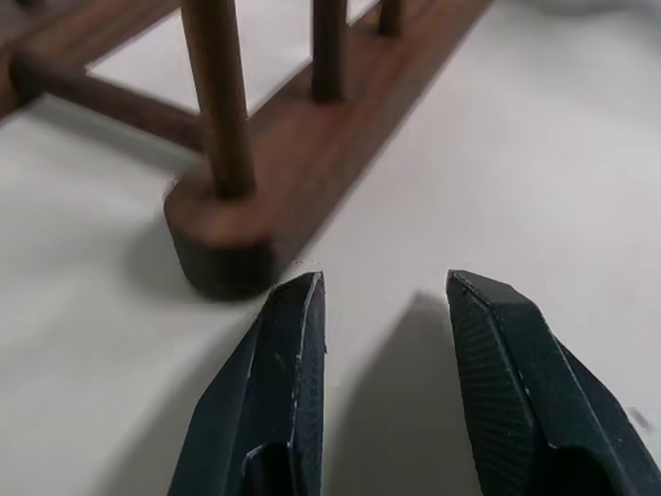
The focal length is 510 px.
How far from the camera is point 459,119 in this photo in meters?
0.15

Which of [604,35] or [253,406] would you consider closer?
[253,406]

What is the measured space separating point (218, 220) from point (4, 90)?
0.09m

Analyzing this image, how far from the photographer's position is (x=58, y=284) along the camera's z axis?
0.355 ft

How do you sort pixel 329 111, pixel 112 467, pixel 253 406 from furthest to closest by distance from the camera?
pixel 329 111, pixel 112 467, pixel 253 406

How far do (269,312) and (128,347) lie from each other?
3.8 centimetres

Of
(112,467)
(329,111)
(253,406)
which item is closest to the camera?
(253,406)

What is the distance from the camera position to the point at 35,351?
0.10m

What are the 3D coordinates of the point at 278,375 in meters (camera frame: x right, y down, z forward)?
(-0.007, 0.016, 0.066)

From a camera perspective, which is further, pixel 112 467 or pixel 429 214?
pixel 429 214

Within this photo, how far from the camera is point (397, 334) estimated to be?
0.10 m

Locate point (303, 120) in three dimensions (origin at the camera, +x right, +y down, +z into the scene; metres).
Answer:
(-0.006, -0.029, 0.116)

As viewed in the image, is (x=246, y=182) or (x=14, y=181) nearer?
(x=246, y=182)

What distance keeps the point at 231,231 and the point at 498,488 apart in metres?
0.06

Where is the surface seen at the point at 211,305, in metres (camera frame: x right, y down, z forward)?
(-0.024, 0.012, 0.106)

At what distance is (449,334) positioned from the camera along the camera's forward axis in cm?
10.4

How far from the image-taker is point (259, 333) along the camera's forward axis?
7.4 centimetres

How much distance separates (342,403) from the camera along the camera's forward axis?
93mm

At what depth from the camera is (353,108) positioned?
0.396ft

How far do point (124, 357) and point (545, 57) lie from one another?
0.16 meters

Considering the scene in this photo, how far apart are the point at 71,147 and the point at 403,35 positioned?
0.10m

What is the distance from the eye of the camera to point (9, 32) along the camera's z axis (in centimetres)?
14.0

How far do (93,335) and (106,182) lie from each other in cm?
4.4
